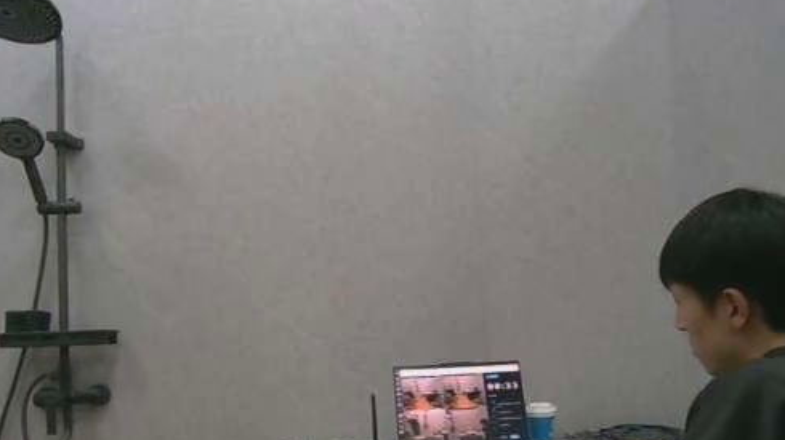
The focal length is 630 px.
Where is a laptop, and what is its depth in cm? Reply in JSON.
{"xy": [460, 418], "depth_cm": 164.5}
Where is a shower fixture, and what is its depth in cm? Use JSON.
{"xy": [2, 4], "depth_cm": 142.4}
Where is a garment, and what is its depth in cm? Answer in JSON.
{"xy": [748, 428], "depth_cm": 69.4}
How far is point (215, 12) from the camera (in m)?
1.84
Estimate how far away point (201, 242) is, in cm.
181.3
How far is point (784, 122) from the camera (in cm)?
145.8
